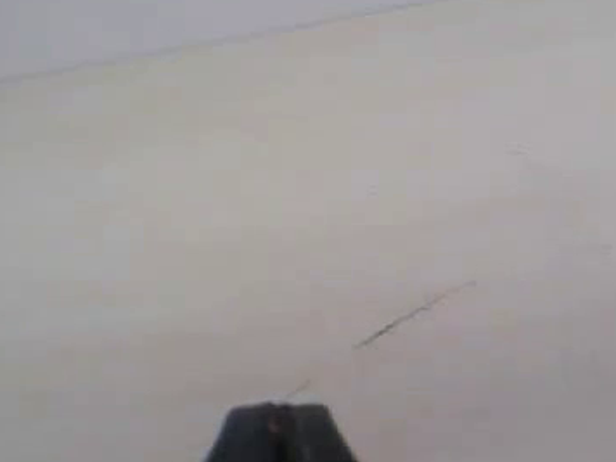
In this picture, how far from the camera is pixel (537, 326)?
I'd estimate 14.4 inches.
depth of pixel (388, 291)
15.7 inches or so.
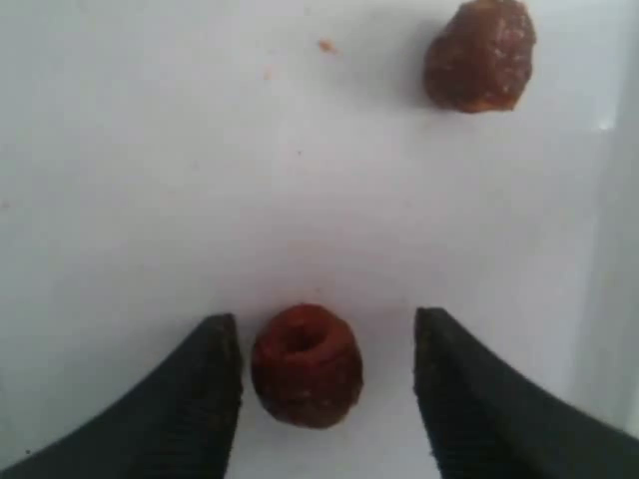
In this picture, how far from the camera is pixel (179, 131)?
I'd estimate 4.4 inches.
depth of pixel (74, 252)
4.5 inches or so.
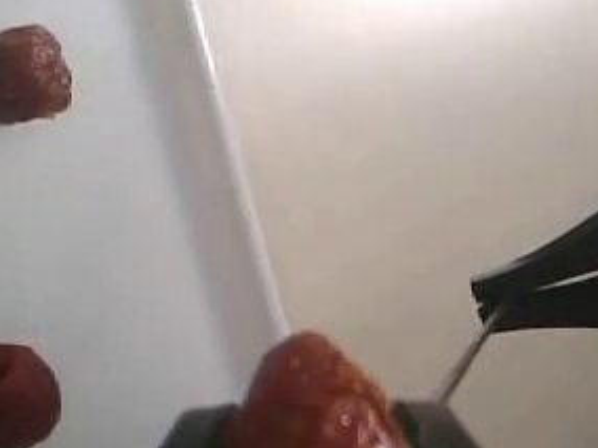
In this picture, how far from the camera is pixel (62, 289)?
I'd estimate 11.2 inches.
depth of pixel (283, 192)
14.1 inches or so.
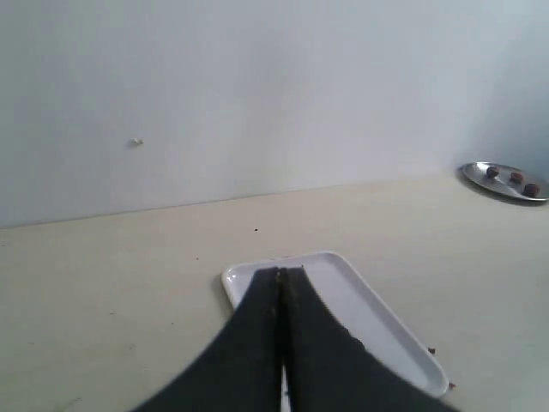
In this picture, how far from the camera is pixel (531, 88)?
I'd estimate 38.9 inches.
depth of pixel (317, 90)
29.4 inches or so.
